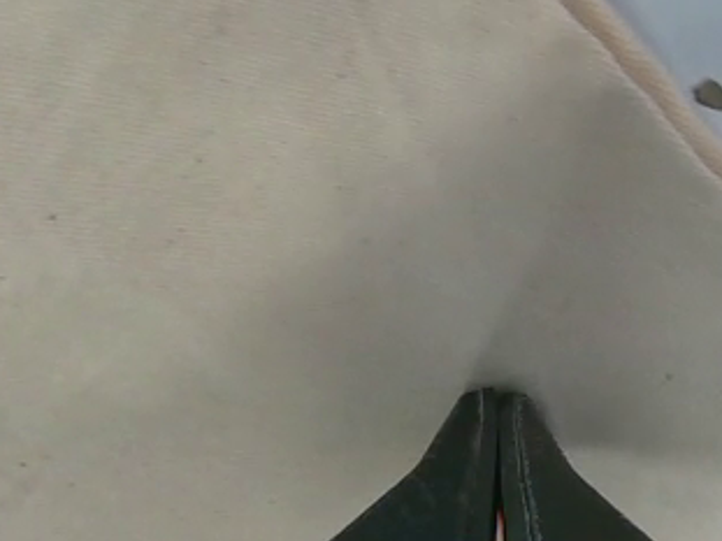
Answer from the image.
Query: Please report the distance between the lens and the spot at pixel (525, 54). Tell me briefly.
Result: Close to 115 mm.
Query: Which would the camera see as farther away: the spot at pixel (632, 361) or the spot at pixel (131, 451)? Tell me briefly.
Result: The spot at pixel (131, 451), by depth.
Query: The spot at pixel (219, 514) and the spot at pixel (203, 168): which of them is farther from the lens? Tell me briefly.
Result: The spot at pixel (219, 514) is deeper.
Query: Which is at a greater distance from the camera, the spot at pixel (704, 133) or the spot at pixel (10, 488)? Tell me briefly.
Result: It's the spot at pixel (10, 488).
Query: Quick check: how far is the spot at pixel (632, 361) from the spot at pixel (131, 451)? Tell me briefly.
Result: Roughly 89 mm.
